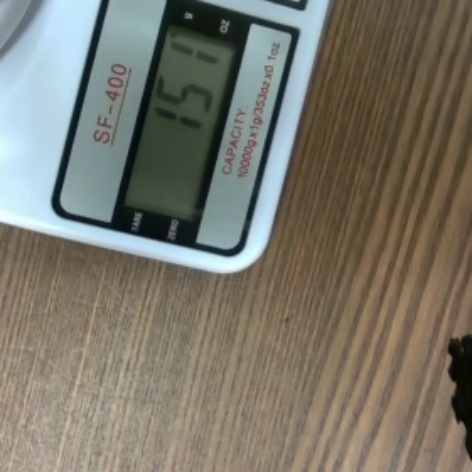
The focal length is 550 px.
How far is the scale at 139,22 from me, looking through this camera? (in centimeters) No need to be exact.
15 centimeters
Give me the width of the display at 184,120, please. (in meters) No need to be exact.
0.02 meters
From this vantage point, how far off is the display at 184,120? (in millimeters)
154 millimeters
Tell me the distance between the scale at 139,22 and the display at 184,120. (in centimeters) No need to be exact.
3 centimeters
